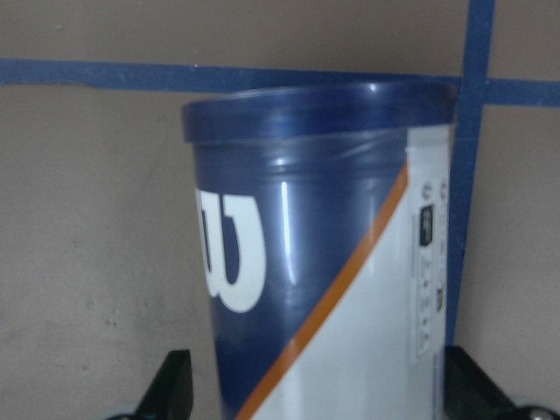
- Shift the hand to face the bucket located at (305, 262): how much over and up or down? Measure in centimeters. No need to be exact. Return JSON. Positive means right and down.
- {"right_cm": -1, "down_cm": -5}
